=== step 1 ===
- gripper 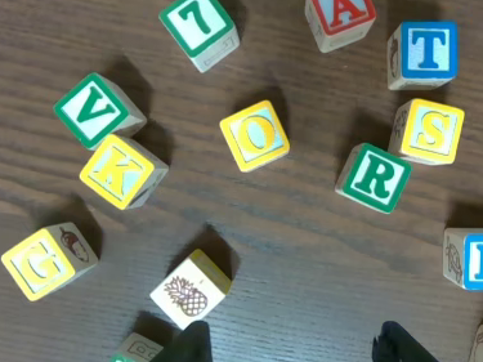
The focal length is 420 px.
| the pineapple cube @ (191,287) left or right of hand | left |
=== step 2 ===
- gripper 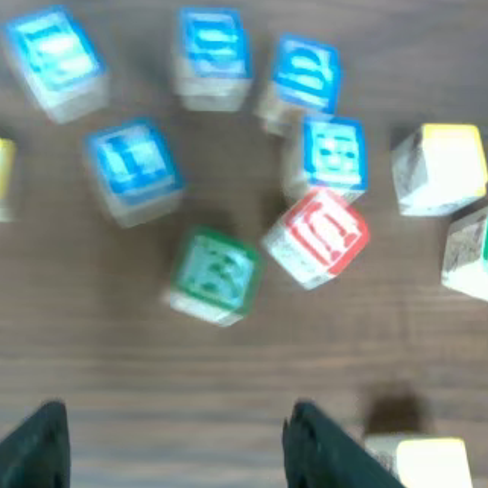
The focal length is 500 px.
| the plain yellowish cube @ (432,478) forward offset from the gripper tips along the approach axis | 65 millimetres |
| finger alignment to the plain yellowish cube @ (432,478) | 103 millimetres to the right, 93 millimetres down |
